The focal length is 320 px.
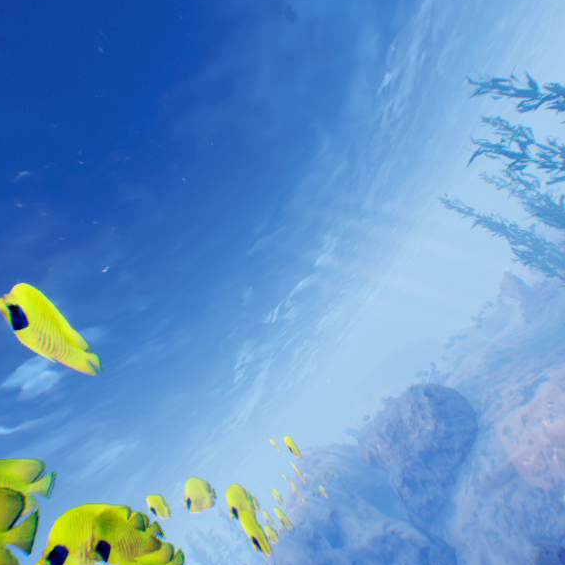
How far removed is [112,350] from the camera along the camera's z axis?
1253 centimetres

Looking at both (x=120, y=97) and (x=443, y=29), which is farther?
(x=443, y=29)

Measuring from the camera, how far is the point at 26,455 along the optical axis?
12.7 m

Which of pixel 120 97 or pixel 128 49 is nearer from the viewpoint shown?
pixel 128 49

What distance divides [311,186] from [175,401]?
48.1ft

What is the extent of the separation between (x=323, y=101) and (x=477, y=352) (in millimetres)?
16361

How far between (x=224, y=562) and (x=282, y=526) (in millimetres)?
23661

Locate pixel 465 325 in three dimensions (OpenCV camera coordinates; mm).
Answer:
(27147, 6287, 46574)

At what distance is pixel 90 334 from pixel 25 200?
17.6ft

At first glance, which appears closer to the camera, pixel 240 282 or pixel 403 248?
pixel 240 282

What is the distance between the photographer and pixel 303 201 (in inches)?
630

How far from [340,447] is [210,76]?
19233 mm

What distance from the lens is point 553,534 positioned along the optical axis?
7.66m

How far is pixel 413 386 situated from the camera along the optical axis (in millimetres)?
14370

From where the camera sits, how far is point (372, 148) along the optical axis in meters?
18.0

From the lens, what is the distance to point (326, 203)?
18.0m

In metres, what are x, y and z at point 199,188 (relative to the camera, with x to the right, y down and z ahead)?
(-2.73, -3.13, 10.62)

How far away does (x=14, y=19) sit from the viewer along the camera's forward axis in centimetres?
544

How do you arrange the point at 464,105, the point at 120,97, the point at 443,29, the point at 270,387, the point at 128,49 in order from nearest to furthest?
the point at 128,49 → the point at 120,97 → the point at 443,29 → the point at 464,105 → the point at 270,387

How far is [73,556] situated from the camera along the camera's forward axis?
6.03ft

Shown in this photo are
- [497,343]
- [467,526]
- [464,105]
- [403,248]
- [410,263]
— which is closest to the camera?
[467,526]

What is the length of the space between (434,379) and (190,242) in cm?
2082

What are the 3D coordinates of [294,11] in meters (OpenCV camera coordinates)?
(0.36, -7.87, 9.03)
